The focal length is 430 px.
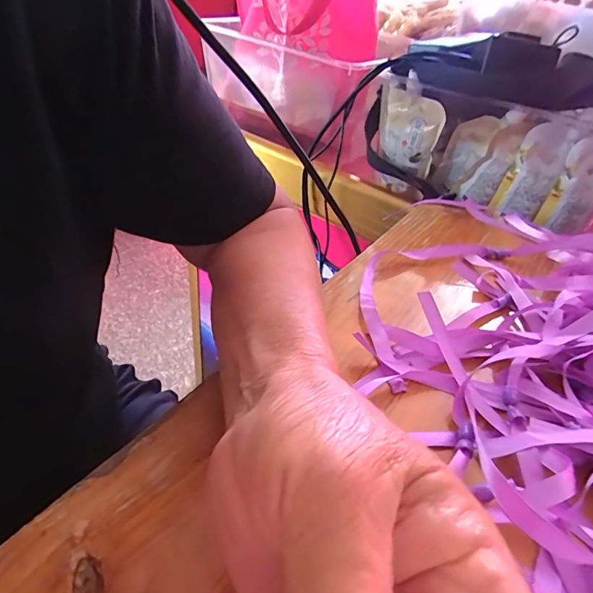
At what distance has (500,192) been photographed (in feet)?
1.627

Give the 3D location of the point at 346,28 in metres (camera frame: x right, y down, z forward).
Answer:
(0.067, -0.360, 0.572)

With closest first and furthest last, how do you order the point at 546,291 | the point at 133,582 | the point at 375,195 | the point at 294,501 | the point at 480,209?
the point at 294,501 < the point at 133,582 < the point at 546,291 < the point at 480,209 < the point at 375,195

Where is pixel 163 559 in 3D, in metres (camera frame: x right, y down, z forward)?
(-0.053, 0.104, 0.170)

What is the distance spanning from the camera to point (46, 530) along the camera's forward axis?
17.9 cm

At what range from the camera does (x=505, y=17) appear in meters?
0.635

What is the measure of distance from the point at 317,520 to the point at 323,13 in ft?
2.057

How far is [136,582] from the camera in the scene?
16.3 centimetres

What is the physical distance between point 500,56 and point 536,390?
387 mm

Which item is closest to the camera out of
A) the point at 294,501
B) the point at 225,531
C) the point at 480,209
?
the point at 294,501

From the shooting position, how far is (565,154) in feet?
1.467

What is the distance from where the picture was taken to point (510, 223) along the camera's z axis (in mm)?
432

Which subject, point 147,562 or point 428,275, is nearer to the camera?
point 147,562

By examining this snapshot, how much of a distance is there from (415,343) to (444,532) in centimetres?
17.6

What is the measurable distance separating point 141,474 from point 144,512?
0.74 inches

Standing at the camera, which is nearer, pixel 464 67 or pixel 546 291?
pixel 546 291

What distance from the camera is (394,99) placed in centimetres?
52.6

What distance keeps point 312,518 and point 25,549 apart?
0.482 ft

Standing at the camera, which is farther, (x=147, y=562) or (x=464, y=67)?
(x=464, y=67)

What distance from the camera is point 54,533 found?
17.8cm

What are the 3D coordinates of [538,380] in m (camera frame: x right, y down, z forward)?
(0.141, 0.049, 0.249)

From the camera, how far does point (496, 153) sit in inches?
19.00
